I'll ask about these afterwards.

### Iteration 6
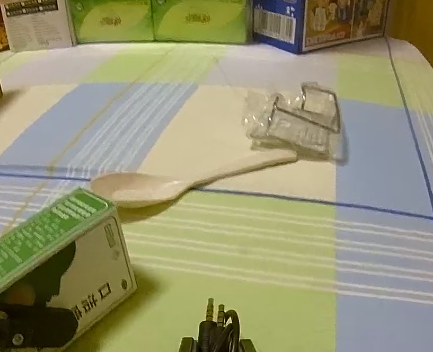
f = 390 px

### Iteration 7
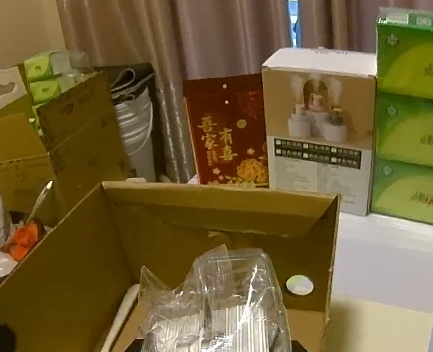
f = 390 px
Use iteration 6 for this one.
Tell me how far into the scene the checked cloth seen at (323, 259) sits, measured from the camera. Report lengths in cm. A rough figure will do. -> 22
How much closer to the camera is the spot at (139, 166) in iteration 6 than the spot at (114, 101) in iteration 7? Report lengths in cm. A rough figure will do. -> 100
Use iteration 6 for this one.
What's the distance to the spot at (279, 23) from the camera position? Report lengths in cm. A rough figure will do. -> 49
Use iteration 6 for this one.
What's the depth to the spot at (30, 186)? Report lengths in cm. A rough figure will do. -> 28
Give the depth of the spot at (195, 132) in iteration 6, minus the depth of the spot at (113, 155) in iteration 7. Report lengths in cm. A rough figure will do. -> -95
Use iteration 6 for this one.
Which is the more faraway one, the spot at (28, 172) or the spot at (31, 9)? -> spot at (31, 9)
